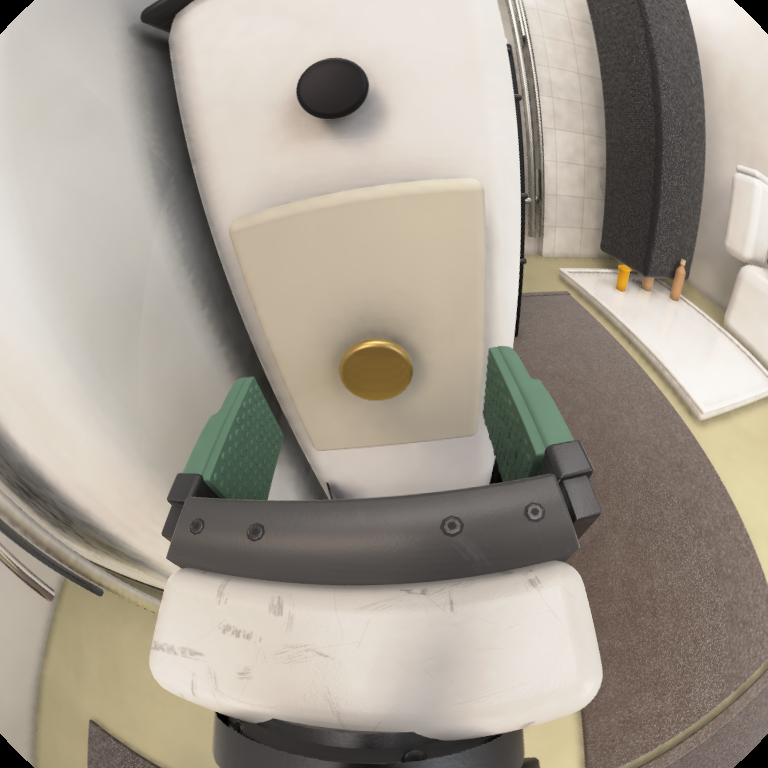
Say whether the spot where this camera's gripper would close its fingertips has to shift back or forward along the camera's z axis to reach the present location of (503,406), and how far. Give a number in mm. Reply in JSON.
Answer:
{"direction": "back", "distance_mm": 29}

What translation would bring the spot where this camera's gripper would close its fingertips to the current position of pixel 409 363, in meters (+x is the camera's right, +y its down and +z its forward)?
(0.020, -0.018, 0.063)

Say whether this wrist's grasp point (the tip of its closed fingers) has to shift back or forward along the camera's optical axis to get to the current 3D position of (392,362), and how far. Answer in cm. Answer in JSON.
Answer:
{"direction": "forward", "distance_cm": 6.1}

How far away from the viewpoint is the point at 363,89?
124mm

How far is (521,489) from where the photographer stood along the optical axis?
0.061 metres

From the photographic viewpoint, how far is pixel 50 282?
0.092 meters

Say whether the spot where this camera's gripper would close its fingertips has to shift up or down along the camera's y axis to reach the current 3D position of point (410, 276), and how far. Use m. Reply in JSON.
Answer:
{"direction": "up", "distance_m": 0.072}

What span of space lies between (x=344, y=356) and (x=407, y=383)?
0.045 meters

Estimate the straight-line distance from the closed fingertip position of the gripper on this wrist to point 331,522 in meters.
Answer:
0.074

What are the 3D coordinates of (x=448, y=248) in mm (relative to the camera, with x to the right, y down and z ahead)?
(39, -81, 173)

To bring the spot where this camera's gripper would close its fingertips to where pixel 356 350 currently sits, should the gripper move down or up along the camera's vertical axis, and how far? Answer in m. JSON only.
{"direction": "up", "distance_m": 0.026}

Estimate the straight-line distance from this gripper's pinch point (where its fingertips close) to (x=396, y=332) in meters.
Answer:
0.090

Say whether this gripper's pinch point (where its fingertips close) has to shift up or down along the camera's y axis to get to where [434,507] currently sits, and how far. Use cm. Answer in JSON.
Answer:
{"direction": "down", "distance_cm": 2.0}

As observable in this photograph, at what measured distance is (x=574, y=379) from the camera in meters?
0.873

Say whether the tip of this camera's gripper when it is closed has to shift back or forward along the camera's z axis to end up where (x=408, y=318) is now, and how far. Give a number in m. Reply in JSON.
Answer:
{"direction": "forward", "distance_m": 0.073}

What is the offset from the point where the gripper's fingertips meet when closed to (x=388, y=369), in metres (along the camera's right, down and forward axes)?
(0.007, -0.015, 0.065)

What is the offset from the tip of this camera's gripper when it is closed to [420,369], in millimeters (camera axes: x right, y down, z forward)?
(31, -16, 100)

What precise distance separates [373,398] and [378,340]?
0.144 ft

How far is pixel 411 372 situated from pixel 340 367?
0.045 m

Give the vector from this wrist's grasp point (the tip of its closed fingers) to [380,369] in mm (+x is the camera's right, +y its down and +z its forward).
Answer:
(2, -15, 65)
